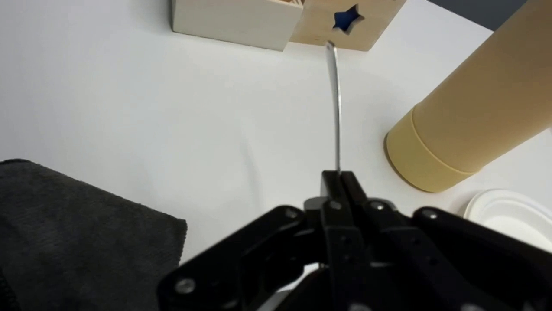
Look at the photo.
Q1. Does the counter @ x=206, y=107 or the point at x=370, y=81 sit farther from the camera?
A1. point at x=370, y=81

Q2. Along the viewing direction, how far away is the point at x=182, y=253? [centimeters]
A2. 22.7

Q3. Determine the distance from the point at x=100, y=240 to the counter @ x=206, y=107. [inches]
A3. 6.3

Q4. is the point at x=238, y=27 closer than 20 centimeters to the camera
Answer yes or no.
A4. no

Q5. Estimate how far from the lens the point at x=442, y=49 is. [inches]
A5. 22.6

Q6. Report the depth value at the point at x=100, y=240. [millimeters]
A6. 178

